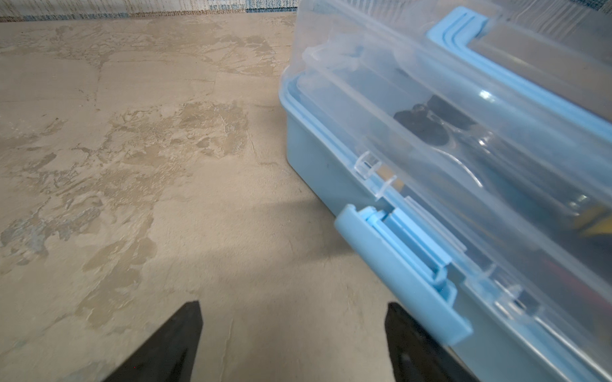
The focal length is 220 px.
- the surface at [406, 355] camera depth: 0.08 meters
- range to the surface at [198, 245]: 0.17 meters
- farther from lens, the surface at [163, 367] or the surface at [299, 376]: the surface at [299, 376]
- the surface at [450, 152] depth estimate: 0.11 meters
- the surface at [131, 101] depth from viewpoint: 0.24 meters
- real distance the surface at [406, 355] to the surface at [131, 101]: 0.32 meters
